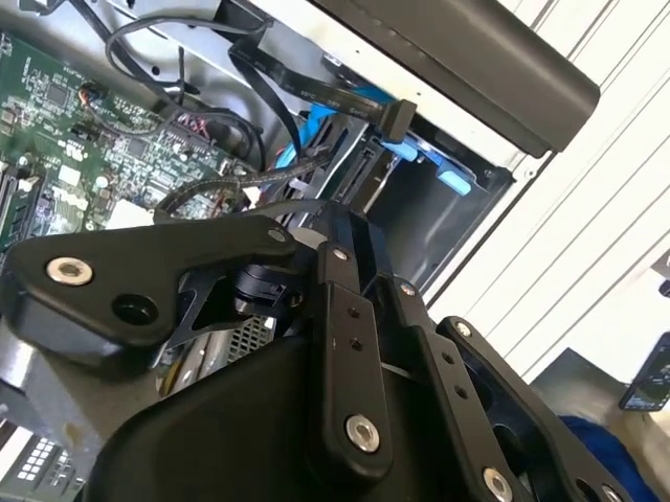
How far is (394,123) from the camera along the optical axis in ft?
0.45

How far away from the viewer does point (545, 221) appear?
38.0cm

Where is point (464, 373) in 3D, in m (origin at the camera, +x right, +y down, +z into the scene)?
(0.029, 0.028, 0.092)

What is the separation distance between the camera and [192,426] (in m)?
0.06

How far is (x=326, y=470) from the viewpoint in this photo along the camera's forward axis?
0.06 meters

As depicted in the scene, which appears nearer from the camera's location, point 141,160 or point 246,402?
point 246,402

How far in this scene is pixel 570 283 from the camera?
41.5 cm

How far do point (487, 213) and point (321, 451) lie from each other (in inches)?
6.13

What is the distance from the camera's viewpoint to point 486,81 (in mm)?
157

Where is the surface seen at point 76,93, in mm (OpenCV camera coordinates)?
(-178, -108, 285)

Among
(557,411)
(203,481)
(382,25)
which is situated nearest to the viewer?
(203,481)

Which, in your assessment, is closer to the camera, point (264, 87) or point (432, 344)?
point (432, 344)

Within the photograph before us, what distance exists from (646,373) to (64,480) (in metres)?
0.78

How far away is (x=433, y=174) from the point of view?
26.1 centimetres

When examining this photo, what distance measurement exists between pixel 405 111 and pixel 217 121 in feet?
0.64

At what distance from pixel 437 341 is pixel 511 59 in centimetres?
11.8

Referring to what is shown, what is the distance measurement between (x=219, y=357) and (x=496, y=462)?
21.5 cm

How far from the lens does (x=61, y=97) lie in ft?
0.94

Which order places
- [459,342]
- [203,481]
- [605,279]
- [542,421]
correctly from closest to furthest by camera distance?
[203,481]
[542,421]
[459,342]
[605,279]

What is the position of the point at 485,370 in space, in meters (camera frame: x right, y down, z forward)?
(0.039, 0.031, 0.105)

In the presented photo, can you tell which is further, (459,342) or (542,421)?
(459,342)

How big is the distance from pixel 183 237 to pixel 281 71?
87 millimetres

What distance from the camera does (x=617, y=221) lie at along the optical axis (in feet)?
1.26
